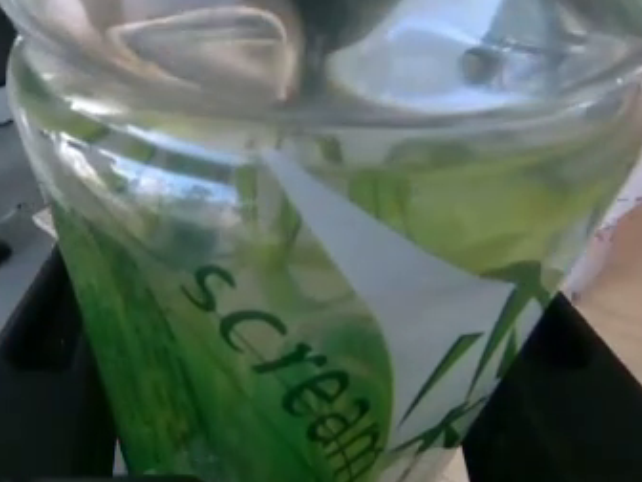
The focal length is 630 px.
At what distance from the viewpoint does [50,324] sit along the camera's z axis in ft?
0.277

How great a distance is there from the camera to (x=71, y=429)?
0.069m

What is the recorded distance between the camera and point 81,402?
73mm

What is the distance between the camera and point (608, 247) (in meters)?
0.391
